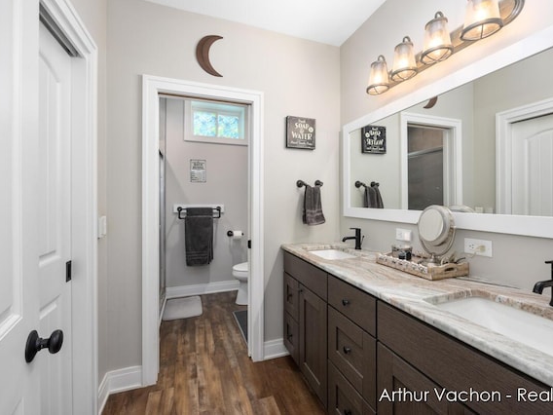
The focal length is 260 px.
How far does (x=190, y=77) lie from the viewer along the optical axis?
190 cm

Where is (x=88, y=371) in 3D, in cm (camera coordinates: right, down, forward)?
(-99, 86, 138)

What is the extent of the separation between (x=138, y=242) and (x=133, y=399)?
987 mm

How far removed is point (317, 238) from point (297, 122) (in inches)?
39.1

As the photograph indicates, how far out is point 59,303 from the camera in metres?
1.25

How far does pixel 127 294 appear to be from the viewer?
1.77 meters

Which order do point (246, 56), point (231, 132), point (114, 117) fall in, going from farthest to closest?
point (231, 132)
point (246, 56)
point (114, 117)

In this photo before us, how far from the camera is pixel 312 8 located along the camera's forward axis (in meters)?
1.88

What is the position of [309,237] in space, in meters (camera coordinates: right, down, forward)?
(0.28, 0.25, 2.24)

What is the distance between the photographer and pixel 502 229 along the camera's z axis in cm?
115

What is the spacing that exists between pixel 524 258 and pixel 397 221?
2.26 feet

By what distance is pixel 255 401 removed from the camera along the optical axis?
162cm

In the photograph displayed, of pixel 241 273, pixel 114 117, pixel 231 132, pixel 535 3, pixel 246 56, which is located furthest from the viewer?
pixel 231 132

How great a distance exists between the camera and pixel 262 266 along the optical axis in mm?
2070

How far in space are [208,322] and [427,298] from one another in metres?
2.26

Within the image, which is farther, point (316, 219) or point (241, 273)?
point (241, 273)

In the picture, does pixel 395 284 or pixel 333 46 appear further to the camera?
pixel 333 46

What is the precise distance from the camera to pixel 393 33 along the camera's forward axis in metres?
1.76

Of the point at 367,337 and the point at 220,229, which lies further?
the point at 220,229

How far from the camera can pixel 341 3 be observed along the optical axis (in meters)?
1.84

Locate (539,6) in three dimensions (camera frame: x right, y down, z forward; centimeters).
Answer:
(105, -80, 104)

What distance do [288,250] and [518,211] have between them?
134cm

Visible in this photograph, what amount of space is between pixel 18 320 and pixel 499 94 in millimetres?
1855
